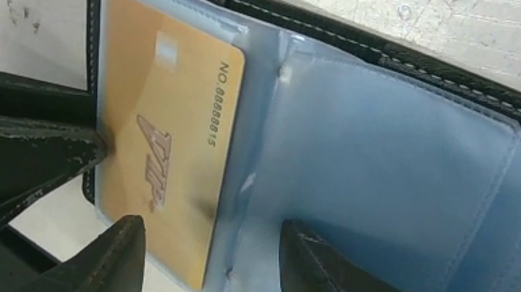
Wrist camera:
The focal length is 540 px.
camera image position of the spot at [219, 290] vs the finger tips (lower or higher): lower
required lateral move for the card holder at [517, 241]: right
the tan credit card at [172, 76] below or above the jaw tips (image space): above
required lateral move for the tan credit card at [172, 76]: left
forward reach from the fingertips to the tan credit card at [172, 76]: 4cm
